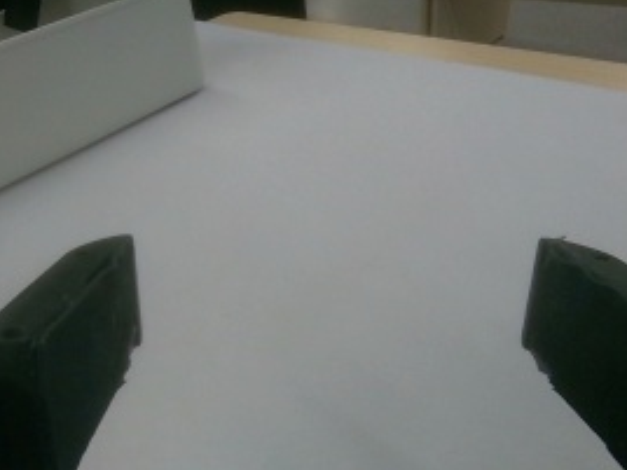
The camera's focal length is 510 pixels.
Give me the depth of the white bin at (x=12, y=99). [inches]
Looks like 13.2 inches.
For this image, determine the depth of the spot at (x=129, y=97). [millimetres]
About 396 millimetres from the camera.
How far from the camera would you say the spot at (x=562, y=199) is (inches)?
The spot at (x=562, y=199) sits about 11.1 inches away.
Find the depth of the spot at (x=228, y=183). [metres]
Around 0.333 metres.
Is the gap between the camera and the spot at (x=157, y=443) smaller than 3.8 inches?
No.
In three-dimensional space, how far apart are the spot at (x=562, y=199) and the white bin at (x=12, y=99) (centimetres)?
The distance is about 35.3 centimetres.
